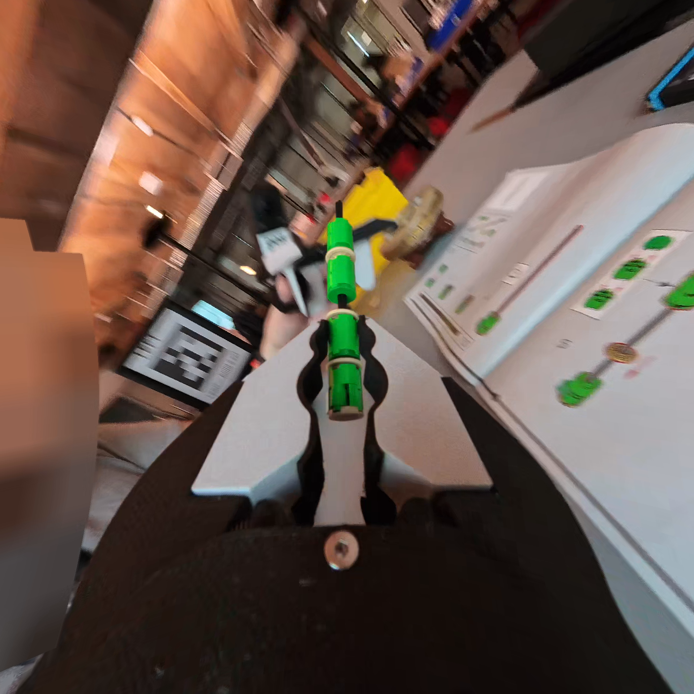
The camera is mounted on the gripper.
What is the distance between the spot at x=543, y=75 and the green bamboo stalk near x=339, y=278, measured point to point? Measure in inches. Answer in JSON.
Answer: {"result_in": 17.1}
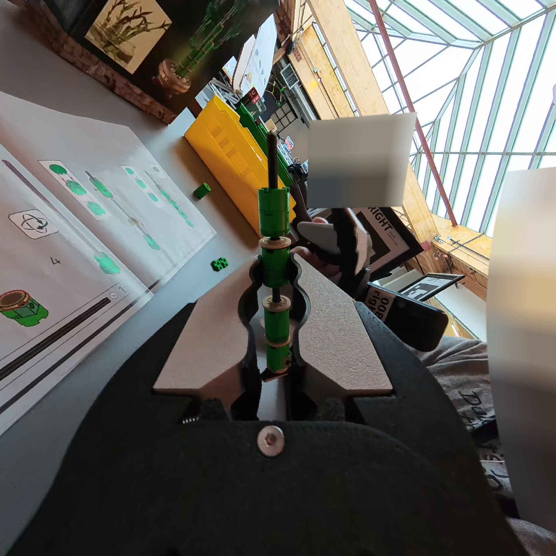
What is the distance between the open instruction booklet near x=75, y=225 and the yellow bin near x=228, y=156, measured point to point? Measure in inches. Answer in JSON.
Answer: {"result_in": 15.6}
